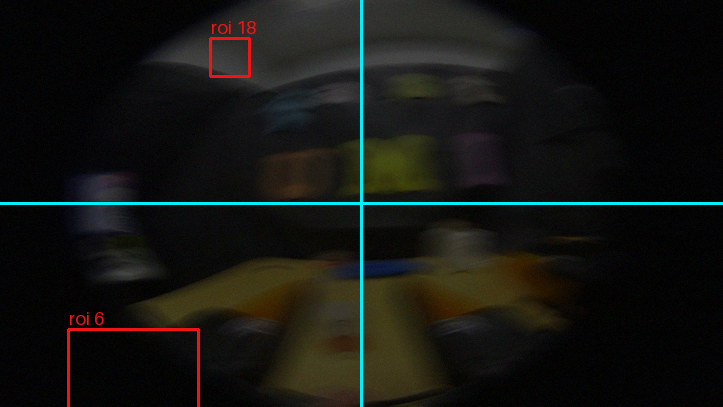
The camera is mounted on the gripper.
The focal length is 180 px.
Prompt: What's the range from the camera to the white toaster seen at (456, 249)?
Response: 50.1 centimeters.

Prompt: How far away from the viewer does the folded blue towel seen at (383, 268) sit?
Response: 59.6 centimeters.

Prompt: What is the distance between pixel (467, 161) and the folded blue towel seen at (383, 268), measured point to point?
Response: 66.1 centimeters.

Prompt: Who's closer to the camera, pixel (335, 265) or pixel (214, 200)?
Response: Pixel (335, 265).

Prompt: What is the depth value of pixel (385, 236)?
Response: 74.2 centimeters.

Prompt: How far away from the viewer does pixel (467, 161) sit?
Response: 72.6 centimeters.

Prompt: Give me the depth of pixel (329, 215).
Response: 75.7 centimeters.

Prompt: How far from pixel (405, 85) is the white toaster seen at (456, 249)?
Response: 100.1 centimeters.

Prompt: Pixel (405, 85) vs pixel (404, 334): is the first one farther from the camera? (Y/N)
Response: Y.

